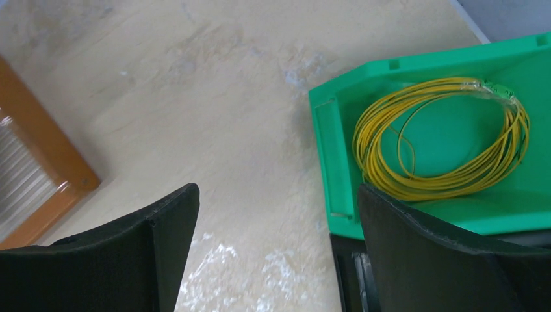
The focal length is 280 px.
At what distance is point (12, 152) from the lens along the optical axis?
0.295 meters

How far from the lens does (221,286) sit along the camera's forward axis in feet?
0.907

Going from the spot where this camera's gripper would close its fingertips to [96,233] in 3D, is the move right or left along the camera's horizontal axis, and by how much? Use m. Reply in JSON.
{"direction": "left", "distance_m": 0.053}

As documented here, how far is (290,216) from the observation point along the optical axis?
270 millimetres

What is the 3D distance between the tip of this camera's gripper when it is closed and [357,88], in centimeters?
10.8

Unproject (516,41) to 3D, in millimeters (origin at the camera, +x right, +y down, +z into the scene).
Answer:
(148, -75, 175)

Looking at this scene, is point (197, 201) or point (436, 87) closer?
point (197, 201)

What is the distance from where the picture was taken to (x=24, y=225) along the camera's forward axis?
0.889 ft

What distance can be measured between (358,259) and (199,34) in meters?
0.253

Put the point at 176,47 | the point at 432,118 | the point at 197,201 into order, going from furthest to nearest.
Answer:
the point at 176,47 → the point at 432,118 → the point at 197,201

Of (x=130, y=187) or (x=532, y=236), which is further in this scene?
(x=130, y=187)

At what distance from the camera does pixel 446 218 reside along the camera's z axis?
0.192 metres

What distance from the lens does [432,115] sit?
255mm

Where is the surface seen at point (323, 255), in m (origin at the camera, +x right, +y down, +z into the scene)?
(0.041, 0.089, 0.267)

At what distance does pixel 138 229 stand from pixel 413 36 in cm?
27.4

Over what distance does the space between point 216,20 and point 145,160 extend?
155 millimetres

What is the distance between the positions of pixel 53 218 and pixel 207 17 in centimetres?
24.4

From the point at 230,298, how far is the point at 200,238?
2.58 inches

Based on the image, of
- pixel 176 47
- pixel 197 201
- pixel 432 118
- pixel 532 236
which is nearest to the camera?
pixel 197 201

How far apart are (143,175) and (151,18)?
0.521ft

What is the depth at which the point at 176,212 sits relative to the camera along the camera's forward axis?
0.116 metres

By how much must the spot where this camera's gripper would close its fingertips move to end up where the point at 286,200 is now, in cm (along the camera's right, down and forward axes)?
(0.7, 2.3, 12.0)

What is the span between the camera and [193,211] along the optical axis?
0.454ft

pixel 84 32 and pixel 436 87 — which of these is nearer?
pixel 436 87

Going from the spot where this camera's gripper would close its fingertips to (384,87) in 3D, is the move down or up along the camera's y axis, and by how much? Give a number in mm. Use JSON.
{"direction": "up", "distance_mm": 72}

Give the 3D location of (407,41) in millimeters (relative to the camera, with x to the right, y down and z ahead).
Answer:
(117, -110, 259)

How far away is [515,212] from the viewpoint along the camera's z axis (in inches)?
7.22
